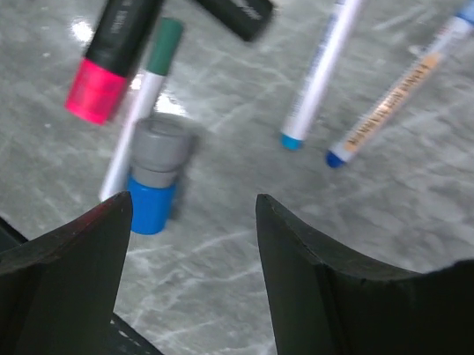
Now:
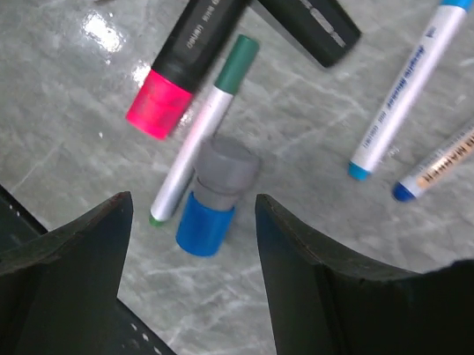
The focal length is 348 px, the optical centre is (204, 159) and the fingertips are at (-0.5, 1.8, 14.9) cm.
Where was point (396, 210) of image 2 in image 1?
[332, 176]
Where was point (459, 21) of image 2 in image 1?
out of view
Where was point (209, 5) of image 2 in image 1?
out of view
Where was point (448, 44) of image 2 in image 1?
[360, 10]
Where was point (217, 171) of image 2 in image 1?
[154, 150]
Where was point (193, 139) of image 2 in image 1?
[131, 122]
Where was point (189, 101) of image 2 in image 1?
[124, 86]
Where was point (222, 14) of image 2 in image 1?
out of view
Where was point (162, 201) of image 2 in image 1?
[107, 185]
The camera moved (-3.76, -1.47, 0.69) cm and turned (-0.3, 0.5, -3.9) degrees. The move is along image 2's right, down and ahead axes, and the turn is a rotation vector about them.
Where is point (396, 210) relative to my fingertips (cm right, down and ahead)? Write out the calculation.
Match in image 1: (332, 176)
Lens distortion: small
Corrected for the turn = (332, 176) rotated by (0.3, -0.5, 3.9) degrees = (327, 183)
Disparity in x = 327 − 396 = -69 px
Pixels from centre = 327 − 204 = 123 px
Depth = (focal length × move right − pixels from centre × move ahead) ÷ disparity = (348 × (-3.76) − 123 × 0.69) ÷ (-69) = (-1308.48 − 84.87) ÷ (-69) = -1393.35 ÷ (-69) = 20.2 cm
Right of the camera = (x − centre x) × depth ÷ focal length = (396 − 204) × 20.2 ÷ 348 = 11.1 cm
Down from the camera = (y − centre y) × depth ÷ focal length = (210 − 159) × 20.2 ÷ 348 = 3.0 cm
From the fingertips = (right, down, depth) − fingertips = (11.1, 3.0, 20.2) − (-0.5, 1.8, 14.9) = (11.6, 1.2, 5.3) cm
Between the fingers? no
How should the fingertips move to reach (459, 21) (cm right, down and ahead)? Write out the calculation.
Match in image 1: out of view, so can't triangulate
Depth by eye ≈ 16.1 cm
Right of the camera ≈ 12.0 cm
Down from the camera ≈ -6.5 cm
From the fingertips = (right, down, depth) − fingertips = (12.0, -6.5, 16.1) − (-0.5, 1.8, 14.9) = (12.5, -8.3, 1.2) cm
Between the fingers? no
